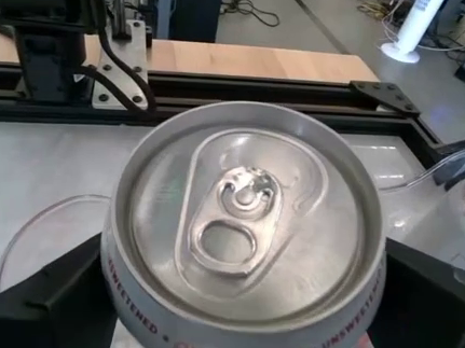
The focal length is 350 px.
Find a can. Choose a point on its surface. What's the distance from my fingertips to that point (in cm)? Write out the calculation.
Where the fingertips would meet: pixel (237, 245), depth ≈ 10.9 cm
Can: pixel (243, 239), depth ≈ 7.9 cm
Ahead = object depth - fingertip depth = 7.9 - 10.9 = -3.0 cm
Right of the fingertips ≈ -0.2 cm
Down from the fingertips ≈ -0.6 cm
Straight-line distance = √(ahead² + right² + down²) = √((-3.0)² + (-0.2)² + (-0.6)²) = 3.1 cm
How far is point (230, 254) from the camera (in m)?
0.08
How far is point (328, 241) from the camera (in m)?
0.08
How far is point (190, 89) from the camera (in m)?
0.38
